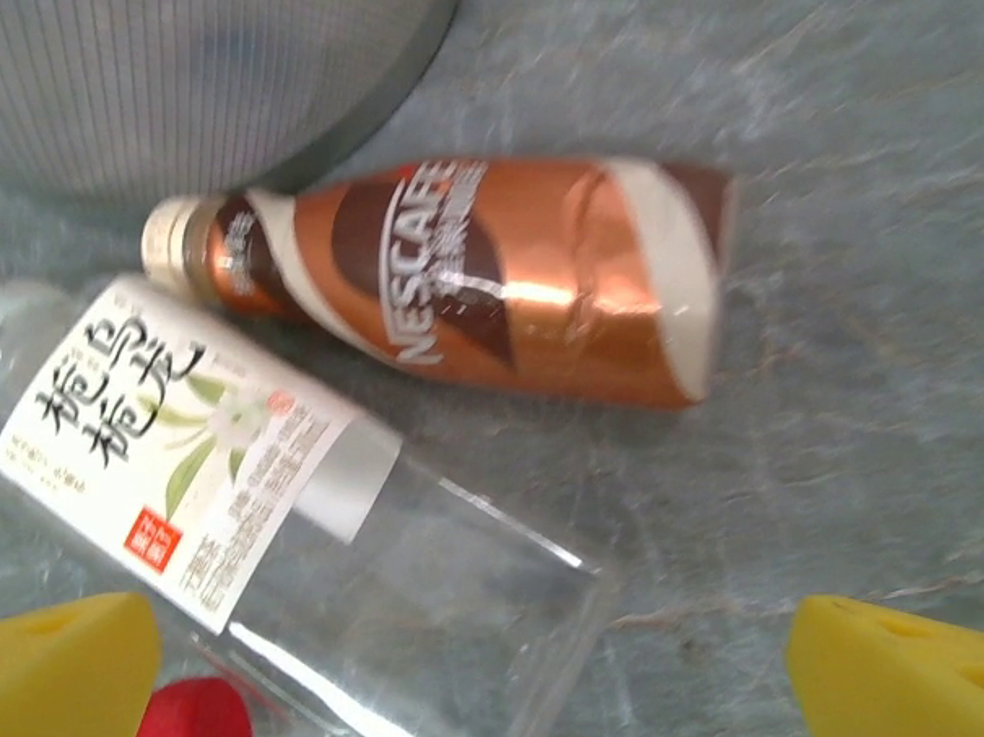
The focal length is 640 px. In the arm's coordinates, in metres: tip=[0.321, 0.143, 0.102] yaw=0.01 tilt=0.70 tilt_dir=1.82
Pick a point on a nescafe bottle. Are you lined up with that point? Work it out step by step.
Nescafe bottle: pixel (482, 277)
Spot straight below the gripper: (532, 579)
Gap right in the picture ≈ -0.003 m
Gap up in the picture ≈ 0.067 m
Picture right, in the arm's axes = (cos(yaw), sin(yaw)) = (cos(0.01), sin(0.01)) = (1.000, 0.010)
Picture up, in the arm's axes = (-sin(yaw), cos(yaw)) = (-0.010, 1.000)
Move = gap right · picture right + gap up · picture up = -0.003 · (1.000, 0.010) + 0.067 · (-0.010, 1.000) = (-0.004, 0.067) m
Target = tip + move = (0.321, 0.143) + (-0.004, 0.067) = (0.317, 0.210) m
Distance to move = √((-0.004)² + 0.067²) = 0.067 m
Lined up (within 0.02 m)? 0.067 ≥ 0.02, so no
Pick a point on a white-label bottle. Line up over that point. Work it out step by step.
White-label bottle: pixel (269, 488)
Spot straight below the gripper: (532, 579)
Gap right in the picture ≈ -0.054 m
Gap up in the picture ≈ 0.023 m
Picture right, in the arm's axes = (cos(yaw), sin(yaw)) = (cos(0.01), sin(0.01)) = (1.000, 0.010)
Picture up, in the arm's axes = (-sin(yaw), cos(yaw)) = (-0.010, 1.000)
Move = gap right · picture right + gap up · picture up = -0.054 · (1.000, 0.010) + 0.023 · (-0.010, 1.000) = (-0.054, 0.022) m
Target = tip + move = (0.321, 0.143) + (-0.054, 0.022) = (0.267, 0.165) m
Distance to move = √((-0.054)² + 0.022²) = 0.058 m
Lined up already (within 0.02 m)? 0.058 ≥ 0.02, so no
